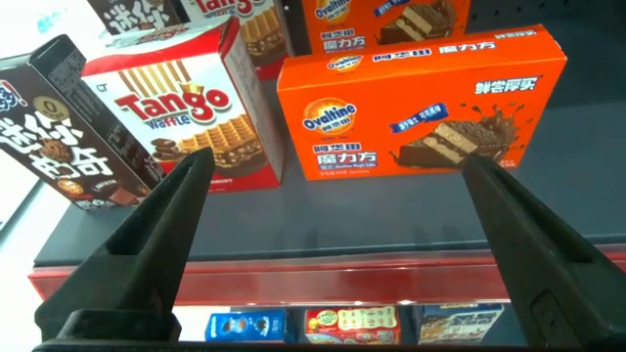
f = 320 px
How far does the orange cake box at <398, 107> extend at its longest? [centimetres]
17 cm.
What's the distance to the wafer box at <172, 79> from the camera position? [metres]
0.20 m.
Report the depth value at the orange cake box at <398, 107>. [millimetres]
213 mm.
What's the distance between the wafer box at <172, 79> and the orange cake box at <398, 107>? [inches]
6 in.
